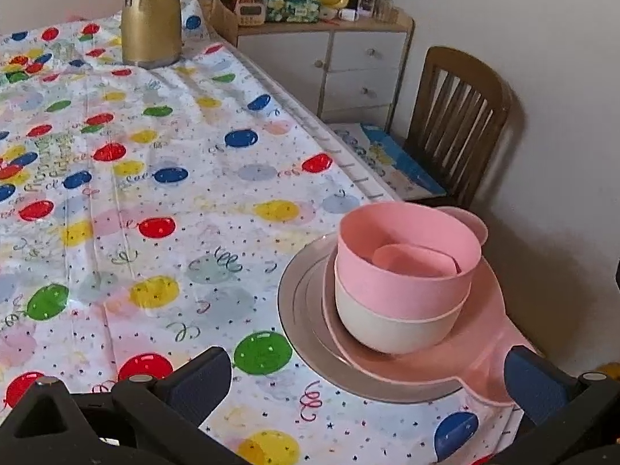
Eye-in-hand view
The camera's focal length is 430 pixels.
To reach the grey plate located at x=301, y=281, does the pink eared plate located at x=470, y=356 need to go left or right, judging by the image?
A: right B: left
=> B
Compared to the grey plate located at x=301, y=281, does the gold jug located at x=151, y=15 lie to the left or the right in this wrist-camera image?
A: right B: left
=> B
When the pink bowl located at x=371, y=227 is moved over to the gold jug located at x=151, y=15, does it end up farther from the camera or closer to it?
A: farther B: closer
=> A
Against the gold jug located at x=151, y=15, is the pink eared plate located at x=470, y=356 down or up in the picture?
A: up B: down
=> B
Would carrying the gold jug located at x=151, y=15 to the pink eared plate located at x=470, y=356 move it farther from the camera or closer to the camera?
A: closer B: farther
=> A
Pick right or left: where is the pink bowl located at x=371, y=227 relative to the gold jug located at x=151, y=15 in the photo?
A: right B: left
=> A
